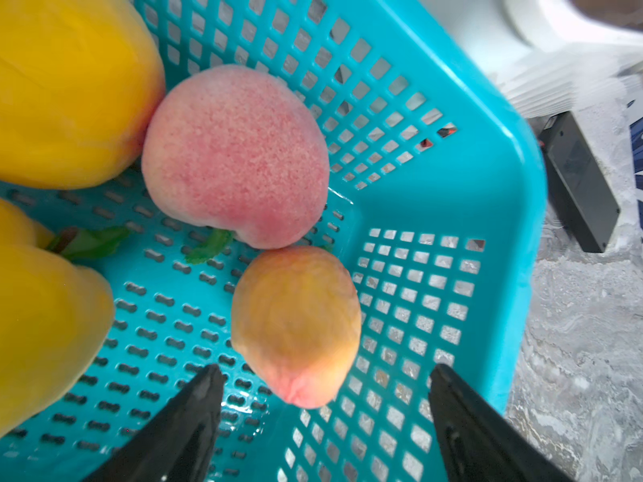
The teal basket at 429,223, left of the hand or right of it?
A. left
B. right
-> B
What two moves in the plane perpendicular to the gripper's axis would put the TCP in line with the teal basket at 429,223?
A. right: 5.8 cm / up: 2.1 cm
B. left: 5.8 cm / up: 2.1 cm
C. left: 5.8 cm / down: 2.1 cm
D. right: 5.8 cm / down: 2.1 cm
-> A
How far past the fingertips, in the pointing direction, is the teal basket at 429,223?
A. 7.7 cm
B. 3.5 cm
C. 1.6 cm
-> A
